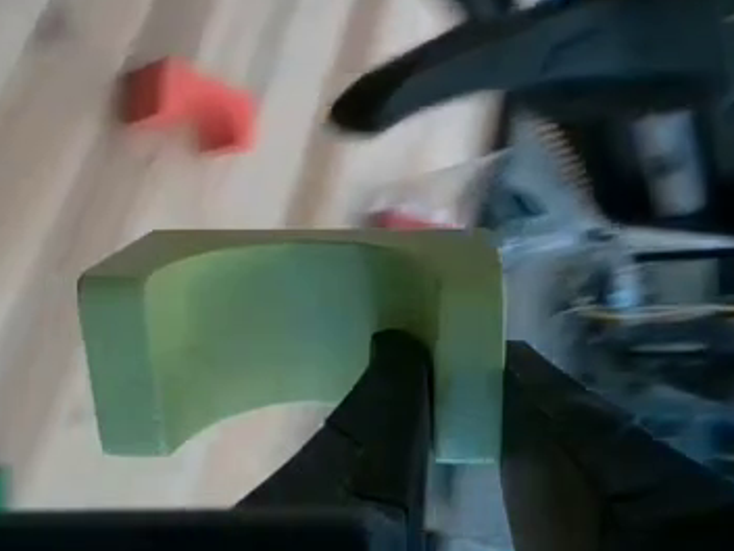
### In image coordinates, must the light green arch block located at x=278, y=337 move up or down to reach the red arch? Format: JSON
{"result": "up"}

### which way must the red arch travel sideways to end up centred in the photo? Format: JSON
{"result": "right"}

### Is the light green arch block located at x=278, y=337 a place that the red arch reaches by moving closer to the camera or farther from the camera? Format: JSON
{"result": "closer"}

